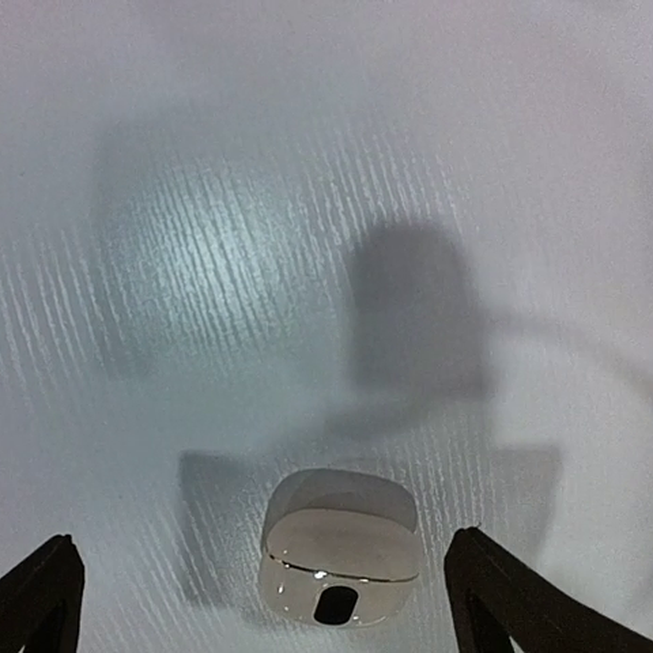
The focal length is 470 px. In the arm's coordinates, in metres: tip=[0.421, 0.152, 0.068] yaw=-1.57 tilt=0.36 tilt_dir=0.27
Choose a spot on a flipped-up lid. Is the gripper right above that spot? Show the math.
Flipped-up lid: at (340, 543)
Spot straight below the gripper: (280, 465)
Error right in the image ≈ 0.020 m
Error up in the image ≈ -0.020 m
Image right, in the arm's axes = (cos(yaw), sin(yaw)) = (cos(-1.57), sin(-1.57)) = (0.001, -1.000)
Image up, in the arm's axes = (-sin(yaw), cos(yaw)) = (1.000, 0.001)
Move = error right · image right + error up · image up = 0.020 · (0.001, -1.000) + (-0.020) · (1.000, 0.001) = (-0.020, -0.020) m
Goal = tip + move = (0.421, 0.152) + (-0.020, -0.020) = (0.401, 0.132) m
Distance to move = √((-0.020)² + (-0.020)²) = 0.028 m
Lined up (within 0.02 m)? 0.028 ≥ 0.02, so no
